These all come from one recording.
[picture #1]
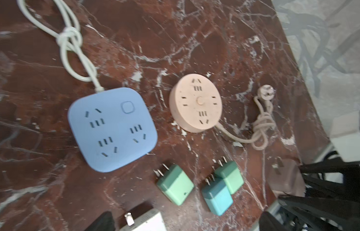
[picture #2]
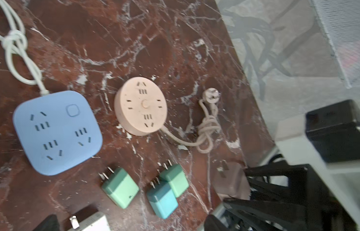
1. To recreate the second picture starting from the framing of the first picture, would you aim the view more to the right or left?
right
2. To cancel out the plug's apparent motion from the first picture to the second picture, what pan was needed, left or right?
left
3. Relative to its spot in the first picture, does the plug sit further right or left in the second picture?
left
